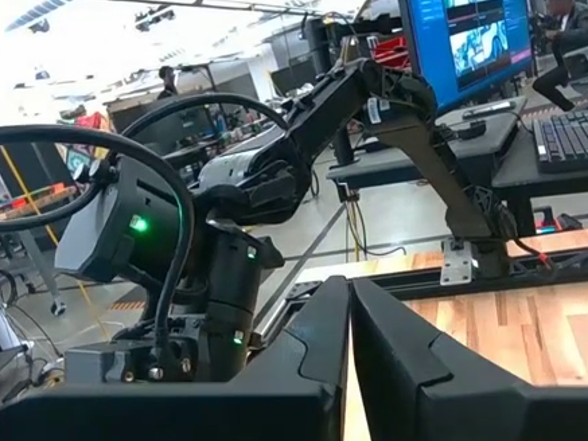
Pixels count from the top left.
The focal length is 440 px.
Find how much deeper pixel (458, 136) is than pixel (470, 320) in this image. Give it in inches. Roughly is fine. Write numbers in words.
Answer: nineteen inches
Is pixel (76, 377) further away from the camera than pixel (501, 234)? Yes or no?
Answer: no
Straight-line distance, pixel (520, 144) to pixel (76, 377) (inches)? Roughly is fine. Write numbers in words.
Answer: forty-seven inches
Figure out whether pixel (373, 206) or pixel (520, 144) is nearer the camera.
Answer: pixel (520, 144)
